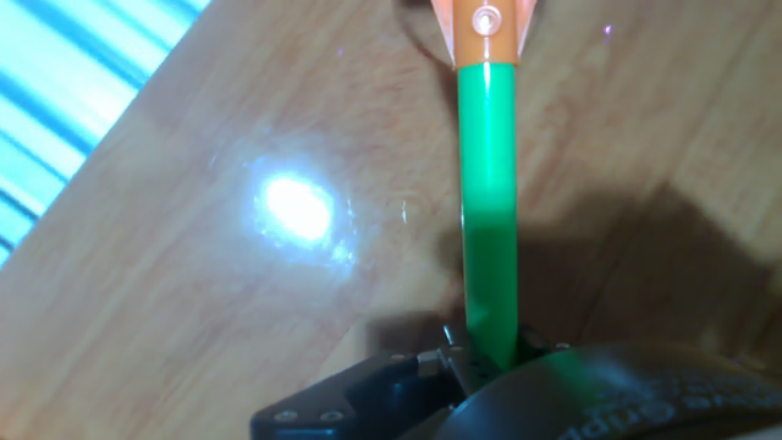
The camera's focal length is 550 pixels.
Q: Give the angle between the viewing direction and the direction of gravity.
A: 3 degrees
